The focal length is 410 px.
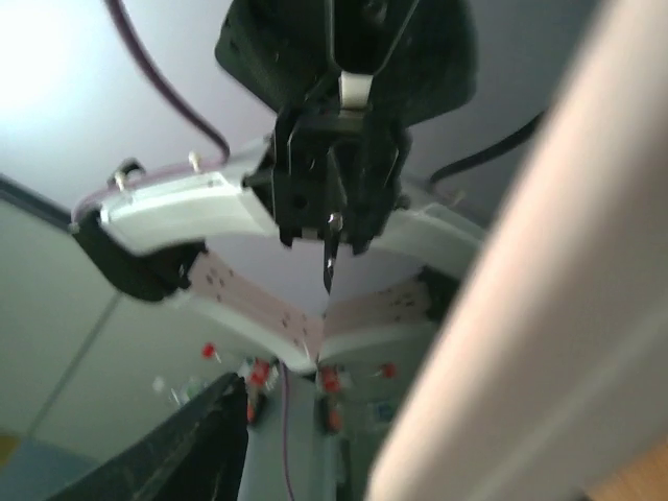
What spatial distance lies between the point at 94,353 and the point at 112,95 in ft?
2.16

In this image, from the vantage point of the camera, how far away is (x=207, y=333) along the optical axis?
37.19 inches

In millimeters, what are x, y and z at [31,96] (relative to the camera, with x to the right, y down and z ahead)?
(-483, -243, 646)

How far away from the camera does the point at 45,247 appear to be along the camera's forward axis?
835mm

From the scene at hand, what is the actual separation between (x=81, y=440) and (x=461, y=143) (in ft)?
4.33

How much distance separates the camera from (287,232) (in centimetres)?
18.3

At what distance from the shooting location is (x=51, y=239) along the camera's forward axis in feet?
2.70

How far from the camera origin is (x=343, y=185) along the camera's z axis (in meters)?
0.13

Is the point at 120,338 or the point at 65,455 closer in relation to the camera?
the point at 120,338

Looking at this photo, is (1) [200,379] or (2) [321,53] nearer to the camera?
(2) [321,53]

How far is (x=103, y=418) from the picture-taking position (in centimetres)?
112.8

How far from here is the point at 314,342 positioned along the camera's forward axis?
52.4 centimetres

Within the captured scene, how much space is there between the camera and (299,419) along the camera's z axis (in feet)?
2.51

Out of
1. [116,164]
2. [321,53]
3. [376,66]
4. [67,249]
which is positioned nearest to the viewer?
[376,66]

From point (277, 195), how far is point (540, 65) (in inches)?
26.18

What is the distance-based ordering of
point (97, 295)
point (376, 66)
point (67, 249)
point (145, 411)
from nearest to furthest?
point (376, 66) → point (67, 249) → point (97, 295) → point (145, 411)

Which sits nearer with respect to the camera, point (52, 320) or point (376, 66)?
point (376, 66)

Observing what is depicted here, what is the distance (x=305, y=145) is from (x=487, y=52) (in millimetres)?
627

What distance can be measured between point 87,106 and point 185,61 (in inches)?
7.28

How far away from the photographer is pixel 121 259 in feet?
1.29

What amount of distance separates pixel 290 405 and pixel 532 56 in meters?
0.76

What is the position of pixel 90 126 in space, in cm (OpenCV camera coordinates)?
(-40.6, -20.3, 67.5)

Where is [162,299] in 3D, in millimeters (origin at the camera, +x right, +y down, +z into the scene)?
(-182, 54, 432)
